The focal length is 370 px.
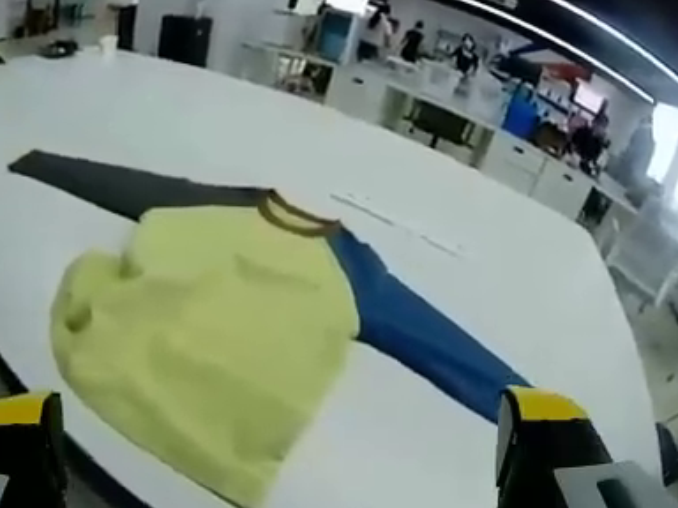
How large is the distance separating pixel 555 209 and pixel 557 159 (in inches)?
13.16

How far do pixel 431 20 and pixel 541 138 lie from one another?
16.104 feet

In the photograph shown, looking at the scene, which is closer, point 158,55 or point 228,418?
point 228,418

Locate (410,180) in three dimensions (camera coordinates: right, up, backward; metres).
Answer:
(0.174, 0.172, -0.871)

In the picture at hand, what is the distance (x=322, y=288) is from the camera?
0.466 meters

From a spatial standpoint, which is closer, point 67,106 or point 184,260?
point 184,260

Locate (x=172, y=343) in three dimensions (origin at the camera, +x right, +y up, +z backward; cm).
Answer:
(-15.9, -8.9, -33.0)

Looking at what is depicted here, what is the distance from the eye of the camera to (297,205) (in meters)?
0.622

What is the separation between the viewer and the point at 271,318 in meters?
0.401

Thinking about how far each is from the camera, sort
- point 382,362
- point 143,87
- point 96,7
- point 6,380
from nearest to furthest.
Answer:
point 6,380 → point 382,362 → point 143,87 → point 96,7

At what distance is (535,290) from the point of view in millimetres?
643

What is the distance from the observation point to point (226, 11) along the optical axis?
7.946ft

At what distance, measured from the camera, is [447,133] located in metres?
3.284

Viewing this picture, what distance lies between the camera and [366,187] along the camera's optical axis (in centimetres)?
76.5

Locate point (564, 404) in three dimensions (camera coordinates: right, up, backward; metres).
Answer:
(0.068, -0.044, -0.089)

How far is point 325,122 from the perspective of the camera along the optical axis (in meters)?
1.073

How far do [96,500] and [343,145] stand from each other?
0.899 meters

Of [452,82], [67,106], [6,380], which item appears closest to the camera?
[6,380]

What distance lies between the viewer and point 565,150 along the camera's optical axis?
218.7 centimetres

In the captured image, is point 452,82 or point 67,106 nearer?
point 67,106

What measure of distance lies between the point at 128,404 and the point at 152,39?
3483mm

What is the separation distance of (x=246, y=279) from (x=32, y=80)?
114.4cm

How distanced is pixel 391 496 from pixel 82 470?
265 mm
